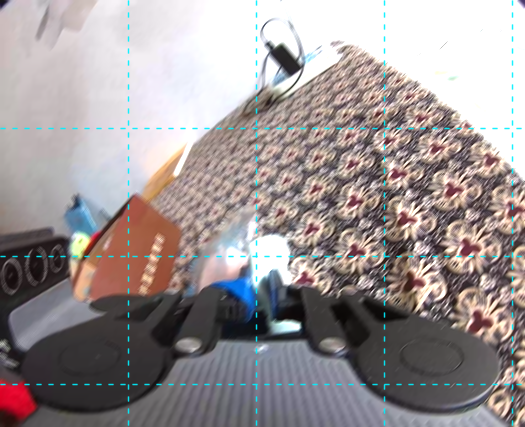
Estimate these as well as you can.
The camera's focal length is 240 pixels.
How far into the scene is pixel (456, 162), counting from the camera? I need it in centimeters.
15.4 centimeters.
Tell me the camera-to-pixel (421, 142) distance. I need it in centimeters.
19.2 centimeters.
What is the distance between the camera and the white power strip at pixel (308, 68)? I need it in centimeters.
42.7 centimeters.
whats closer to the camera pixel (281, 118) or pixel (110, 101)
Pixel (281, 118).
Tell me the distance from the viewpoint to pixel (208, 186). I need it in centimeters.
46.9 centimeters.
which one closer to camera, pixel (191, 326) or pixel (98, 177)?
Pixel (191, 326).
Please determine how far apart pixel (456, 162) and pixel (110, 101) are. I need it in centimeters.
92.0 centimeters.
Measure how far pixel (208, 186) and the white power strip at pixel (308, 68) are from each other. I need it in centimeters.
31.5 centimeters.
